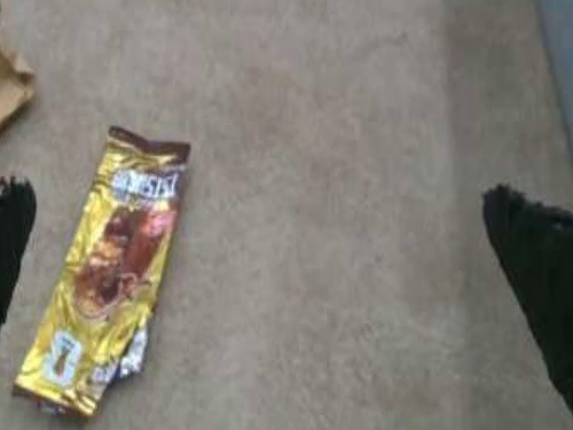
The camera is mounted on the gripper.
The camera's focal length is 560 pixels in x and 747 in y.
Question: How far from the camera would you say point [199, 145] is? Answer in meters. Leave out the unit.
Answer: 0.518

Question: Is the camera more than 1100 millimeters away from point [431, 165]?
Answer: No.

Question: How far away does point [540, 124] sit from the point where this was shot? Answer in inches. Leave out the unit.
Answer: 24.2

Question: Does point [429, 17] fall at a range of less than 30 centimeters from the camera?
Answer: No.

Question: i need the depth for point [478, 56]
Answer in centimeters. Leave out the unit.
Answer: 67.3

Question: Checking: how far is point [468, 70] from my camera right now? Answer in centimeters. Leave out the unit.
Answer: 65.4

